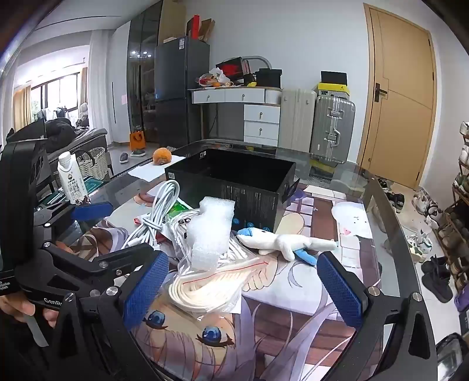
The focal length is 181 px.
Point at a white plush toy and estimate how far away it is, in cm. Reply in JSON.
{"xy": [288, 242], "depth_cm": 19.7}
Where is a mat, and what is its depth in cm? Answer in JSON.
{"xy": [263, 331], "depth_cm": 13.4}
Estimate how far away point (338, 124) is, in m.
1.23
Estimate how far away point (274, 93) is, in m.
1.37
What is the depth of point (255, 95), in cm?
140.7
